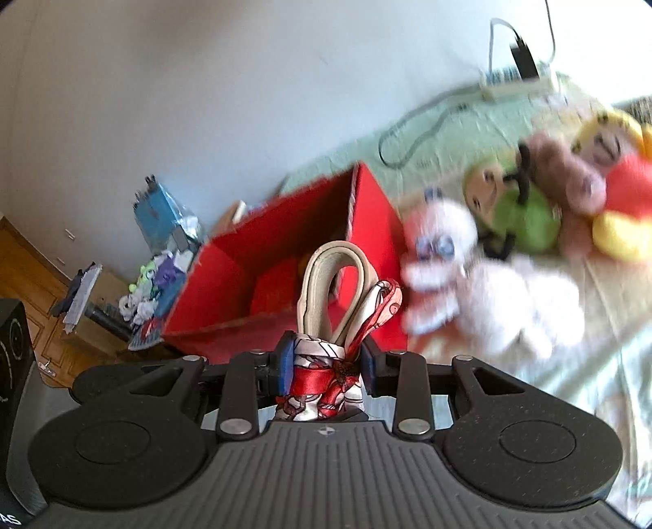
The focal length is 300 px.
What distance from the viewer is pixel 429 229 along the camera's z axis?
0.29 m

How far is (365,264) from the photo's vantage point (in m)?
0.13

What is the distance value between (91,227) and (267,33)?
1346 millimetres

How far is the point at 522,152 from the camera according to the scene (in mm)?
258

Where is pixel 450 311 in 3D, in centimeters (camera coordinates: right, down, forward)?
(9.5, 3.7, 22.0)

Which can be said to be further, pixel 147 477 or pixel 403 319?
pixel 403 319

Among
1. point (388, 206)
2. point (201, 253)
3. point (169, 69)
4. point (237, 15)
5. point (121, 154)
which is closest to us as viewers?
point (388, 206)

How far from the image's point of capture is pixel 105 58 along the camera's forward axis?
1.915 feet

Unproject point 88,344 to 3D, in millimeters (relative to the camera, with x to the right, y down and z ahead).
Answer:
(-1045, 354, 988)

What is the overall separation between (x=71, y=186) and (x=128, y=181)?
1.528 ft

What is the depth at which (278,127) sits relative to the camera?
74.1 centimetres

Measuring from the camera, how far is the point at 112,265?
146.9 cm

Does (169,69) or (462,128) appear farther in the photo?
(169,69)

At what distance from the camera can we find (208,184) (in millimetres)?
924

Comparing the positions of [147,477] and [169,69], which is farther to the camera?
[169,69]

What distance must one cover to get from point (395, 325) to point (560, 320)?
0.16 m

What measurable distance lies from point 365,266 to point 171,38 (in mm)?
844

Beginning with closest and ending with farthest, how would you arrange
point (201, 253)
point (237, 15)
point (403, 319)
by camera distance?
point (403, 319) → point (201, 253) → point (237, 15)

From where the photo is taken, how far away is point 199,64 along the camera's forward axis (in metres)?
0.62

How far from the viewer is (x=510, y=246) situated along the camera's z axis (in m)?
0.26

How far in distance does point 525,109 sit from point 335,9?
439 millimetres

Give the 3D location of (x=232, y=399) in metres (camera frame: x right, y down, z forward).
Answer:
(-0.023, 0.033, 0.066)

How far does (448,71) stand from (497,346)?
0.62m
